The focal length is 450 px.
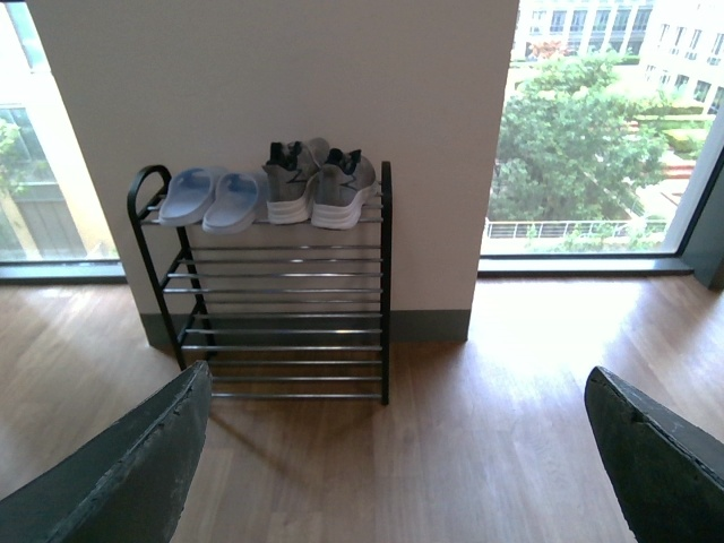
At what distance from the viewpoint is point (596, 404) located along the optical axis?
96mm

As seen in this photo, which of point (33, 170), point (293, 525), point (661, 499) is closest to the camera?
point (661, 499)

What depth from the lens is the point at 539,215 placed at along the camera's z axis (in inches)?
57.16

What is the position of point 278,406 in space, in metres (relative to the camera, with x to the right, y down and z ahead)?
(-0.197, 0.306, 1.060)

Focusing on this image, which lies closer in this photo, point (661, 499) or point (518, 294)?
point (661, 499)

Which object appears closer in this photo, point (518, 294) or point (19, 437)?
point (19, 437)

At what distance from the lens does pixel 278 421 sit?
1028 mm

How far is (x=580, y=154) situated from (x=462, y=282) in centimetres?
58.7

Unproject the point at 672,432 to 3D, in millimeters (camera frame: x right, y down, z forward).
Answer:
(53, 27, 77)

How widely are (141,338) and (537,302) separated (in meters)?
1.189

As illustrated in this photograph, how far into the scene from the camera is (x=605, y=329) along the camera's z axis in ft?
4.268

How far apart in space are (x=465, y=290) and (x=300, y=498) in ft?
2.033

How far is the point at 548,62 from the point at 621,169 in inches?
16.47

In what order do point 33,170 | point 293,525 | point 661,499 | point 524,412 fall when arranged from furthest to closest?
point 33,170 > point 524,412 > point 293,525 > point 661,499

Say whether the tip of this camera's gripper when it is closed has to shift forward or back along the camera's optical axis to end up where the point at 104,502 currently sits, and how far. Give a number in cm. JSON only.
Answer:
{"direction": "back", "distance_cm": 3.6}

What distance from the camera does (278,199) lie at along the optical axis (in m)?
0.805

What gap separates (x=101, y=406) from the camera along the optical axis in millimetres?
1086

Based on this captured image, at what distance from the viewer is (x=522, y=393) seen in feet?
3.614

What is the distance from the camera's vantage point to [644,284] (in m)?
1.480

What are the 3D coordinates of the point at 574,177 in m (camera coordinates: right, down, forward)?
(0.651, -0.307, 1.377)

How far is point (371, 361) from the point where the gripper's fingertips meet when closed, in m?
1.050

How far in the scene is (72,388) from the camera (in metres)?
1.134

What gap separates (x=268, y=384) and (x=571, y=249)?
108.3 centimetres

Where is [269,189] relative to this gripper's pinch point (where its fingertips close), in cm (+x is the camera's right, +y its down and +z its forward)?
(-17.4, -18.0, 71.0)

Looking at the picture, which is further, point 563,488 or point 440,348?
point 440,348

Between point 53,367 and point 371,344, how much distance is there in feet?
2.810

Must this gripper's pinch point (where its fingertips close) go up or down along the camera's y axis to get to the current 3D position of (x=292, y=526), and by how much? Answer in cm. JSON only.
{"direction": "down", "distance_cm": 44.5}
